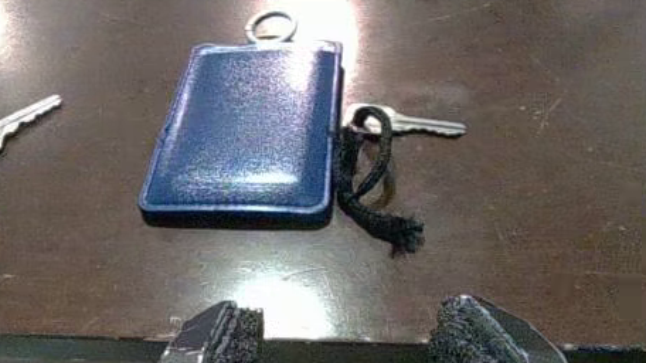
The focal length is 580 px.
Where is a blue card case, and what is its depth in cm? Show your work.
Pixel: (252, 122)
Opposite edges: (162, 131), (335, 131)
Apparent span = 335 - 162 = 173 px
True span: about 7.0 cm
Depth = focal length * true span / apparent span = 580 * 7.0 / 173 = 23.5 cm
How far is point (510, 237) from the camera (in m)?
0.195
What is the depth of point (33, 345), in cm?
19.1
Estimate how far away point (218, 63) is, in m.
0.252
